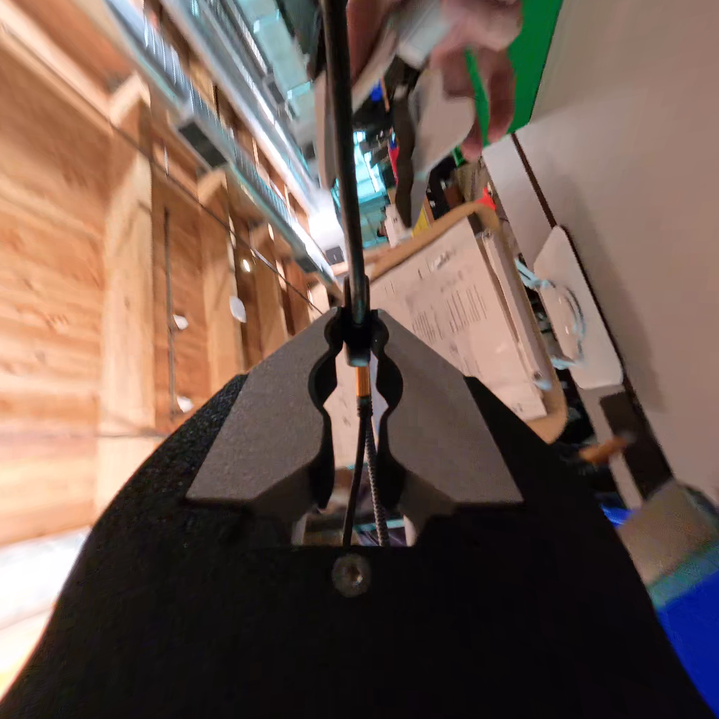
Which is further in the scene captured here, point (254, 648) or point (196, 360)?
point (196, 360)

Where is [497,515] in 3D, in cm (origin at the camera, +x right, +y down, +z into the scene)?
(2.6, 2.9, 6.4)

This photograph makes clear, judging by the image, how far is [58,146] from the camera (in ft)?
8.774

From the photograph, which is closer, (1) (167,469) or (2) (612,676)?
(2) (612,676)

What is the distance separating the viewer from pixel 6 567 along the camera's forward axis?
126.0 cm

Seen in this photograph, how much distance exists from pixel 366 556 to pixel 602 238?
17.62 inches

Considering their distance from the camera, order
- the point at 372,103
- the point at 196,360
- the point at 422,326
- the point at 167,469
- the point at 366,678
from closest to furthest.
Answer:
the point at 366,678, the point at 167,469, the point at 422,326, the point at 372,103, the point at 196,360

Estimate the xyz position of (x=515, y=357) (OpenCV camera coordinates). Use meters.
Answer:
(0.189, -0.003, 0.407)

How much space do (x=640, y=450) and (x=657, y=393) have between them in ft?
0.370

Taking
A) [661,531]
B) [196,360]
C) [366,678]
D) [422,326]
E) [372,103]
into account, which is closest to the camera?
[366,678]

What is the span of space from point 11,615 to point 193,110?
396.2cm

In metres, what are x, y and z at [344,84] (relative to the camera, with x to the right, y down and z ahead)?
(-0.004, -0.077, 0.090)

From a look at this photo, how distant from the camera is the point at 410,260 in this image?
1.750ft

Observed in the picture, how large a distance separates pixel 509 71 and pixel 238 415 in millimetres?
268

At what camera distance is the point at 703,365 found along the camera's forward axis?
0.281 metres

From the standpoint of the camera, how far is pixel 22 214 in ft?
7.560

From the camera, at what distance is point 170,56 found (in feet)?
9.895

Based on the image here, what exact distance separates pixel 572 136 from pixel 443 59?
25.7 centimetres

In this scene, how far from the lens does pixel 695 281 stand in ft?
0.863

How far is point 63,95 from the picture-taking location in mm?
2778

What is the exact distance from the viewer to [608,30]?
0.271 m

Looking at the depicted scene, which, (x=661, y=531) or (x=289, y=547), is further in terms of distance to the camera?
(x=661, y=531)

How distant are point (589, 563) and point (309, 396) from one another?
6.5 centimetres
